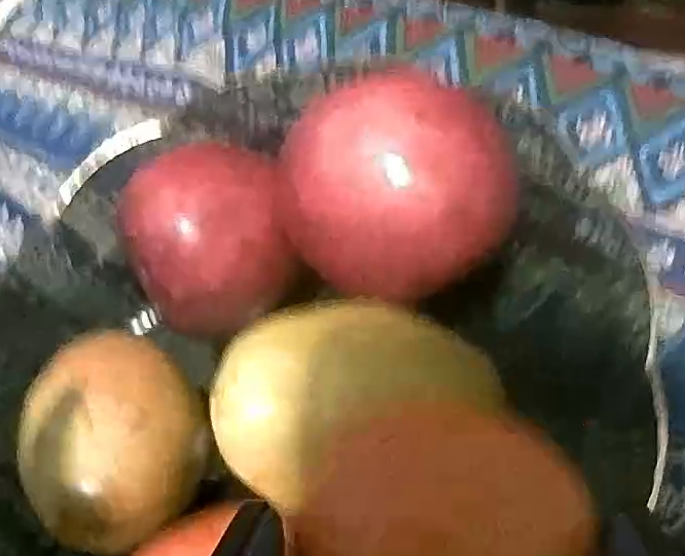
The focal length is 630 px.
What's the distance from my viewpoint to point column 257, row 282?
Options: 20.6 centimeters | 31.7 centimeters | 13.3 centimeters
20.6 centimeters
Which of point column 407, row 380 and point column 681, row 354 is at the front, depth-wise?
Options: point column 681, row 354 | point column 407, row 380
point column 407, row 380
Could you estimate how far point column 183, row 532 is from the camera?
Options: 23.2 centimeters | 16.5 centimeters
16.5 centimeters
